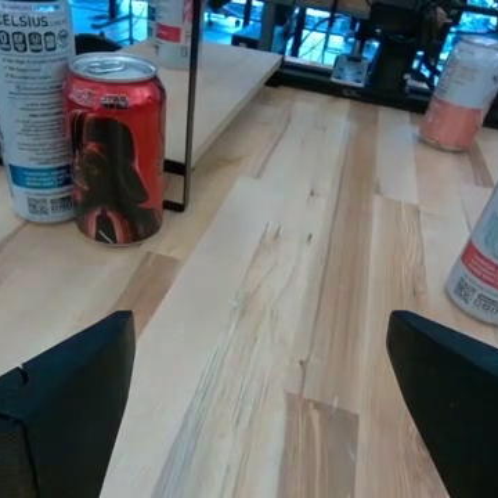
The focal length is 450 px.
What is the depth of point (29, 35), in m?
0.256
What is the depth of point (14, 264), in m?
0.319
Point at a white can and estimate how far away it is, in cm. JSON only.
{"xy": [29, 103], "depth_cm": 28.2}
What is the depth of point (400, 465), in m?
0.227
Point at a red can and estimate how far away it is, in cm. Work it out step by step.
Location: (114, 145)
Edge pixels: (115, 53), (115, 244)
Apparent size = 244 - 53 = 191 px
Real size ≈ 13.1 cm
Depth = focal length * real size / apparent size = 450 * 13.1 / 191 = 30.9 cm
